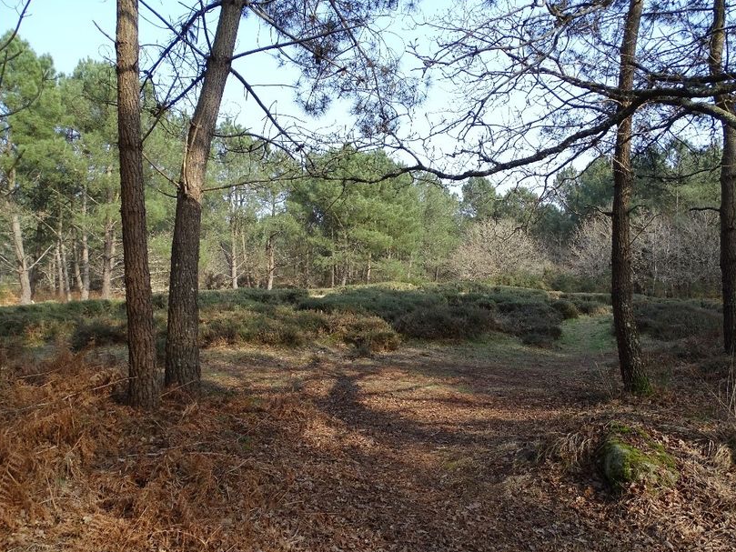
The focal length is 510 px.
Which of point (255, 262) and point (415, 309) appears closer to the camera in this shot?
point (415, 309)

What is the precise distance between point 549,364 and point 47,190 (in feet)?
80.8

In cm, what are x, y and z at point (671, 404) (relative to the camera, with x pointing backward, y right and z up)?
(-607, 367, -155)

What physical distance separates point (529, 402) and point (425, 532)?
175 inches

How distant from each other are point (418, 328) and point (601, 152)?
8.70m

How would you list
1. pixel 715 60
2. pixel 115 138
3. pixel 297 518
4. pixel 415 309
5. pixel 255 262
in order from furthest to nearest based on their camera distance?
pixel 255 262
pixel 115 138
pixel 415 309
pixel 715 60
pixel 297 518

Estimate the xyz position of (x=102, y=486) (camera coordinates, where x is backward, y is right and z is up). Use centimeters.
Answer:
(-338, -176, -140)

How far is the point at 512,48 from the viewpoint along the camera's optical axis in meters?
3.89

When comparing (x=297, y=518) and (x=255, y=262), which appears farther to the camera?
(x=255, y=262)

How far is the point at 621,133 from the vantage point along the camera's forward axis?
5.06 m

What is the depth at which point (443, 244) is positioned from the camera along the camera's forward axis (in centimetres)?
4307

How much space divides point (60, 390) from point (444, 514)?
3.44 metres

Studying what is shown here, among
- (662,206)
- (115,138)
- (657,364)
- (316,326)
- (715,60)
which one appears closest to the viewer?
(715,60)

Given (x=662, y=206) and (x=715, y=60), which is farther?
(x=662, y=206)

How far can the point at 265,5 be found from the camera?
21.1 ft

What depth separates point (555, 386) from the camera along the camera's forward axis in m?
8.68

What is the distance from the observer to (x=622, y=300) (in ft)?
22.1

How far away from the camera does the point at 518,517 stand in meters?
3.70

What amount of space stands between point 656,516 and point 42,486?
12.9ft

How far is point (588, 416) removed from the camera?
5.21 m

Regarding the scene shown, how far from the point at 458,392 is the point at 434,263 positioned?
114 feet

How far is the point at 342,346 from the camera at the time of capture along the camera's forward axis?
1161 centimetres

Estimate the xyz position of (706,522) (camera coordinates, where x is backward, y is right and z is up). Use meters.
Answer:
(-3.21, 2.17, -1.58)
